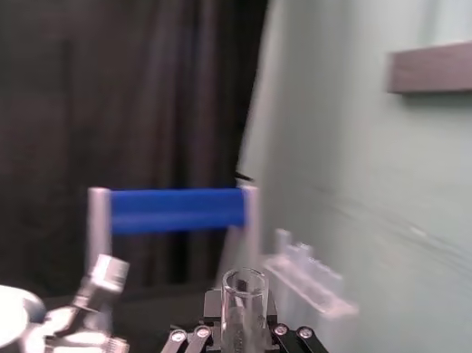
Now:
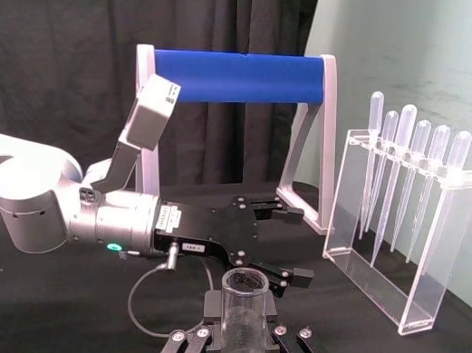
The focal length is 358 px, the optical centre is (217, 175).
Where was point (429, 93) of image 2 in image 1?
[340, 197]
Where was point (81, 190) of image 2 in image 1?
[46, 337]
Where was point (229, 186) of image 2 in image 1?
[176, 287]
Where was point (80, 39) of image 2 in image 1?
[37, 142]
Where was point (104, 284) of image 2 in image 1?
out of view
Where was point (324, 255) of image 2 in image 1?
out of view
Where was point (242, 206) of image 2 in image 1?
hidden
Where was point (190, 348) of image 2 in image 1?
on the gripper
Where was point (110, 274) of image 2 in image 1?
out of view
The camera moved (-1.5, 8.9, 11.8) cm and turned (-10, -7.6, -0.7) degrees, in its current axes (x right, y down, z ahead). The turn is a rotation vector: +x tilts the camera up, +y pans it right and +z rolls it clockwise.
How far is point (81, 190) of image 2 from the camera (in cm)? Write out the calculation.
Match in image 1: (46, 337)
Lens distortion: small
Corrected for the turn = (46, 337) rotated by (10, 7.6, 0.7) degrees = (108, 259)
Parallax in y = 259 - 190 = 69 px
Pixels from centre = 259 - 175 = 84 px
Depth = (focal length * move down - pixels from centre * move ahead) / parallax = (358 * 8.9 - 84 * 11.8) / 69 = (3186.2 - 991.2) / 69 = 2195 / 69 = 31.8 cm
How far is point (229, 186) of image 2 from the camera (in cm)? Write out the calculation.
Match in image 1: (176, 287)
Lens distortion: small
Corrected for the turn = (176, 287) rotated by (10, 7.6, 0.7) degrees = (223, 221)
Parallax in y = 221 - 186 = 35 px
Pixels from centre = 221 - 175 = 46 px
Depth = (focal length * move down - pixels from centre * move ahead) / parallax = (358 * 8.9 - 46 * 11.8) / 35 = (3186.2 - 542.8) / 35 = 2643.4 / 35 = 75.5 cm
